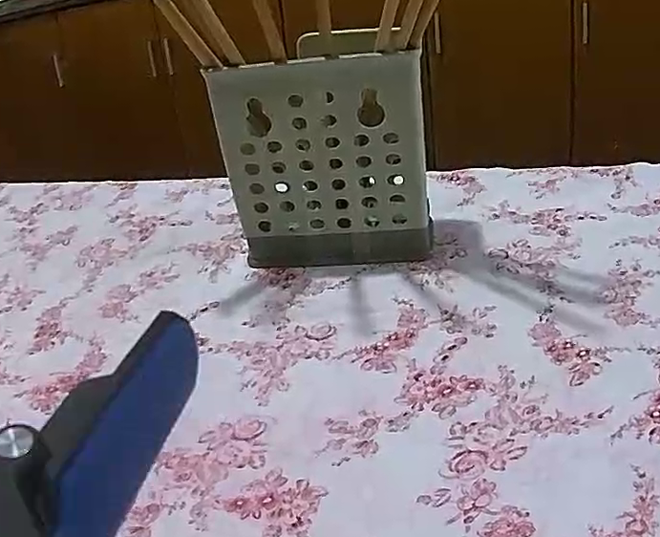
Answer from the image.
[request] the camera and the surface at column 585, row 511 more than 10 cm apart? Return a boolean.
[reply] true
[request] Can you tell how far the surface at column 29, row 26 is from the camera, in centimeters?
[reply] That's 161.5 cm.
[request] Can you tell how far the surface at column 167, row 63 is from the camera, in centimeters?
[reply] Looks like 158.2 cm.
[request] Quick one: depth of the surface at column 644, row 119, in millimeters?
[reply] Around 1389 mm.
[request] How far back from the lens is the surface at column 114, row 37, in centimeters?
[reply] I'd say 157.4 cm.
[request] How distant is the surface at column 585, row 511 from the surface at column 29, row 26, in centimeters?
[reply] They're about 197.0 cm apart.
